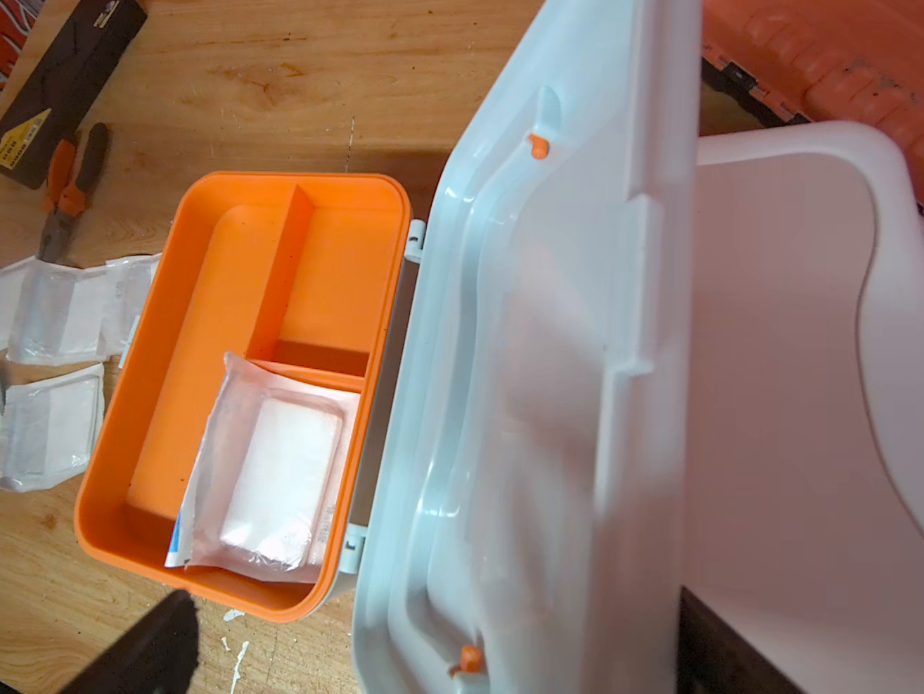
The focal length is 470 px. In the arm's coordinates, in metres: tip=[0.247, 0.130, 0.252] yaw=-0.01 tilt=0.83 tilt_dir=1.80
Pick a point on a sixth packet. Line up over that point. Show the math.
Sixth packet: at (280, 471)
Where the gripper would land: (524, 552)
Offset right in the image ≈ -0.115 m
Offset up in the image ≈ 0.039 m
Image right, in the arm's axes = (cos(yaw), sin(yaw)) = (cos(-0.01), sin(-0.01)) = (1.000, -0.010)
Image up, in the arm's axes = (-sin(yaw), cos(yaw)) = (0.010, 1.000)
Move = offset right × image right + offset up × image up = -0.115 × (1.000, -0.010) + 0.039 × (0.010, 1.000) = (-0.115, 0.040) m
Goal = tip + move = (0.247, 0.130) + (-0.115, 0.040) = (0.132, 0.170) m
Length of the move = √((-0.115)² + 0.040²) = 0.122 m
Lined up already (within 0.02 m)? 0.122 ≥ 0.02, so no
